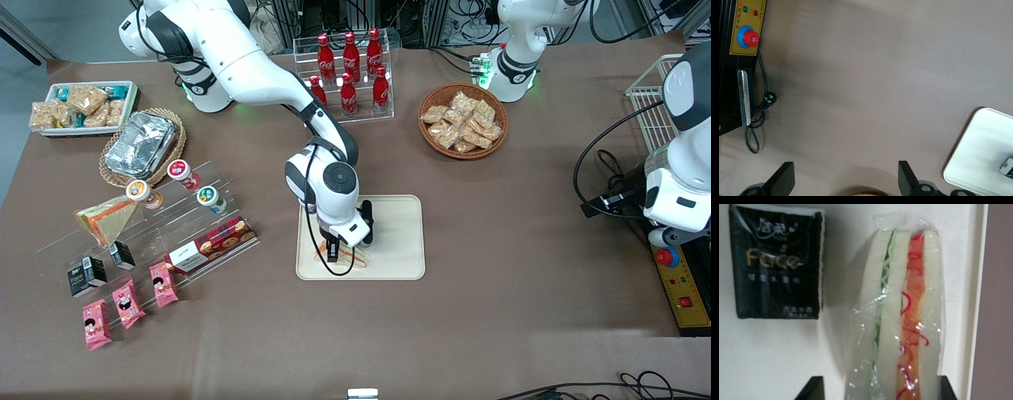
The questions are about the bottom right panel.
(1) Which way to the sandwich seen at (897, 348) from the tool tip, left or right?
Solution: right
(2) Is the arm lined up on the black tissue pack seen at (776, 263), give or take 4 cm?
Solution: No
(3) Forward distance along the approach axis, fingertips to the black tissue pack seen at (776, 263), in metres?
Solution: 0.013
